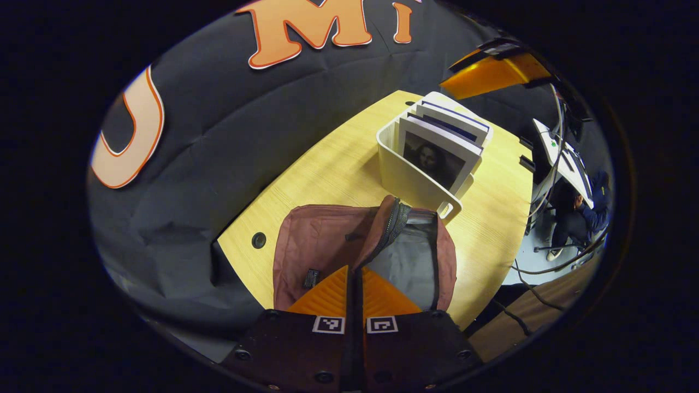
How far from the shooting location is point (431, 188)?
0.304 metres

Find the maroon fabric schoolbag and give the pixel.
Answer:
(328,245)

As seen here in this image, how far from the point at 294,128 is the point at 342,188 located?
0.231 metres

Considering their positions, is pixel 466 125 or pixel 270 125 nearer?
pixel 466 125

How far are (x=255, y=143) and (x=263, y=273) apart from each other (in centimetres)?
36.9

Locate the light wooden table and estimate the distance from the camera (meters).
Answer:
(338, 163), 0.516 meters

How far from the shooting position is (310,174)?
19.88 inches

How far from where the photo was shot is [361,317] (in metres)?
0.072

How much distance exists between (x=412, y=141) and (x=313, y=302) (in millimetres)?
312

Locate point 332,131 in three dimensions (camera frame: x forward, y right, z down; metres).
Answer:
(0.576, -0.059, -0.278)

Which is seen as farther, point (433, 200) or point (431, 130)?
point (433, 200)

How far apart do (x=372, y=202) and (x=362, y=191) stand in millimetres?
46

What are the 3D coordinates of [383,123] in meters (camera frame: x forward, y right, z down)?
(0.591, 0.131, -0.329)

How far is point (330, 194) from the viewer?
1.538ft

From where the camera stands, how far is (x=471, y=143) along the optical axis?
213 millimetres

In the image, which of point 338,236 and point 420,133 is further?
point 338,236

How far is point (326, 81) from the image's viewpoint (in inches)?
14.27

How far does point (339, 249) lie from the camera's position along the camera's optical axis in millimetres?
350

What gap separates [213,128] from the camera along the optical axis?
0.227 m
